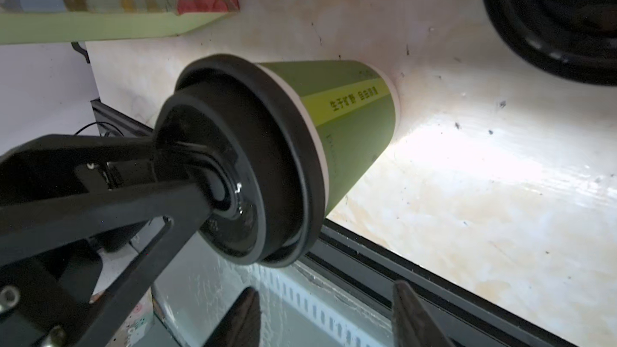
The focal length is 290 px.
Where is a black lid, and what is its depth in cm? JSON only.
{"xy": [232, 129], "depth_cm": 9.4}
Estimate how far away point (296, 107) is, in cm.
10.2
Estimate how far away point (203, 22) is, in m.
0.279
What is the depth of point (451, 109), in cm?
17.2
